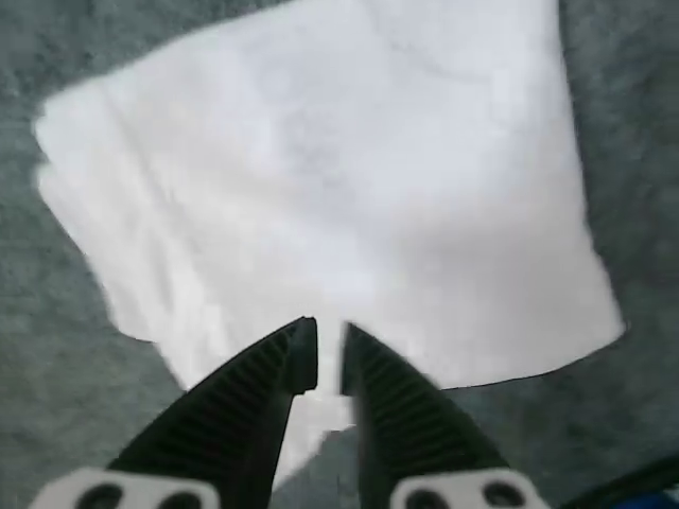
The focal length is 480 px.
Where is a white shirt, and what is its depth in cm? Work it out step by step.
Location: (318, 180)
Edge pixels: (84, 255), (577, 154)
Span in pixels = √((577 - 84)² + (255 - 154)²) = 503 px
Real span ≈ 18.9 cm
Distance from the camera = focal length · real span / span in pixels = 480 · 18.9 / 503 = 18.0 cm
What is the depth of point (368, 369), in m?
0.111
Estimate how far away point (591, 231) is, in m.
0.189
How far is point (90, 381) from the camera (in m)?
0.198
